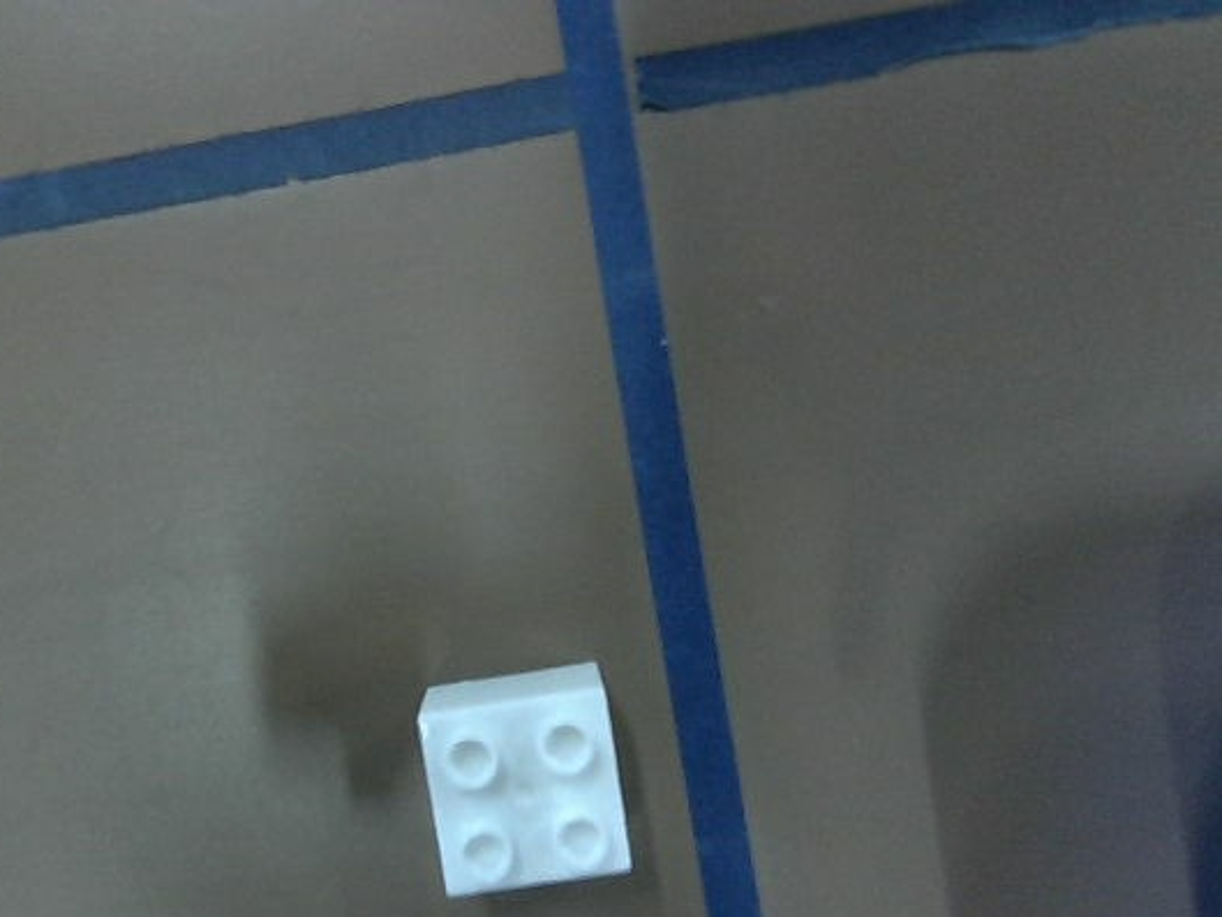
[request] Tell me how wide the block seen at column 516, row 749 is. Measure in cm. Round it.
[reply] 3
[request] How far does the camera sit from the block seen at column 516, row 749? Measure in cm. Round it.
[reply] 18
